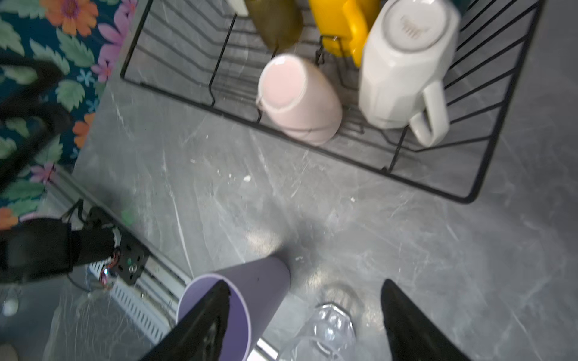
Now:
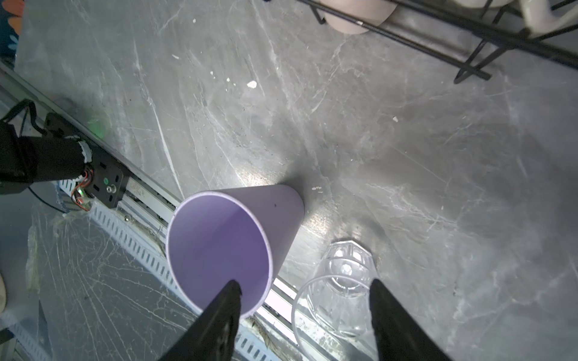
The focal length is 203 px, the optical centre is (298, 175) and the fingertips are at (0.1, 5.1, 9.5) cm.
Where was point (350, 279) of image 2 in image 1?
[334, 344]
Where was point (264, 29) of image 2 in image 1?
[255, 140]
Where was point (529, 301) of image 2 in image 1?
[490, 356]
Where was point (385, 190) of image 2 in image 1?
[353, 257]
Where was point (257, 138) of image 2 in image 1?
[251, 219]
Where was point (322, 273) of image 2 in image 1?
[306, 334]
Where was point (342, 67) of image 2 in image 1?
[310, 164]
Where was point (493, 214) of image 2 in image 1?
[440, 273]
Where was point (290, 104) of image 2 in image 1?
[275, 192]
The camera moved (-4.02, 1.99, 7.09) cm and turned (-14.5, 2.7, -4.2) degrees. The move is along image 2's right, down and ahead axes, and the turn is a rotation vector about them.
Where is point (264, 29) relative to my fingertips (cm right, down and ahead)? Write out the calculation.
Same point in image 1: (255, 140)
Lens distortion: small, but non-square pixels can throw off triangulation
Depth ~ 24.6 cm
Right of the camera ~ -4.2 cm
Down from the camera ~ -16.6 cm
From the fingertips = (right, down, depth) - fingertips = (-4.2, -16.6, 24.6) - (0.1, 5.1, 9.5) = (-4.3, -21.7, 15.1) cm
Between the fingers? no
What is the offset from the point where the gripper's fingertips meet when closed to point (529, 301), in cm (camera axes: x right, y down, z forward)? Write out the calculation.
Same point in image 1: (490, 356)
Lens distortion: small
Without the rotation = (490, 356) rotated by (14.5, -2.7, 4.2) degrees = (435, 285)
Parallax in x = 435 - 529 = -94 px
Pixels from centre = 435 - 298 = 137 px
Depth = (focal length * move right - pixels from centre * move ahead) / parallax = (203 * (-4.02) - 137 * 7.09) / (-94) = (-816.06 - 971.33) / (-94) = -1787.39 / (-94) = 19.0 cm
Right of the camera ~ 21.7 cm
Down from the camera ~ 11.1 cm
From the fingertips = (right, down, depth) - fingertips = (21.7, 11.1, 19.0) - (0.1, 5.1, 9.5) = (21.6, 6.0, 9.5) cm
Between the fingers? no
